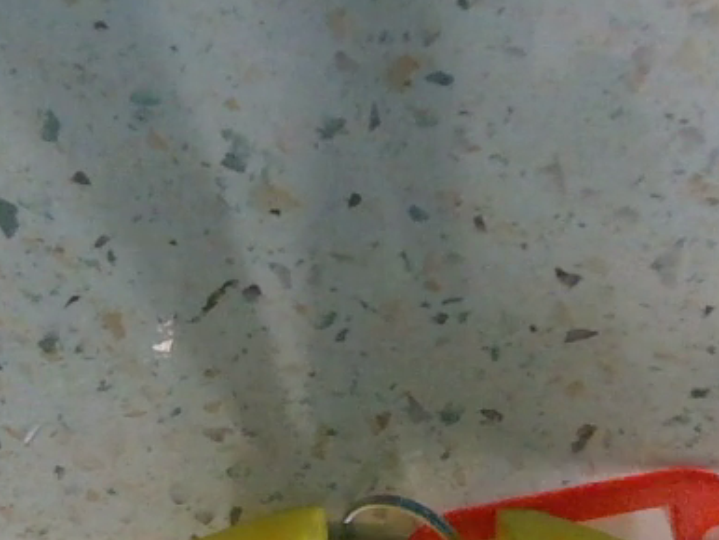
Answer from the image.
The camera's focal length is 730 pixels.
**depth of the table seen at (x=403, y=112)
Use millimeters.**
about 77 mm

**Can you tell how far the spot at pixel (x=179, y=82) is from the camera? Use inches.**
about 3.0 in

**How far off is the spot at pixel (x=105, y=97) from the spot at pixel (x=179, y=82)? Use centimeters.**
about 0.8 cm

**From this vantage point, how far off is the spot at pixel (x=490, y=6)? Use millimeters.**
about 73 mm

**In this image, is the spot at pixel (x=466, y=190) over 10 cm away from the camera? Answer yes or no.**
no

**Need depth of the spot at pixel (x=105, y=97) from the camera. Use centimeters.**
about 7.7 cm

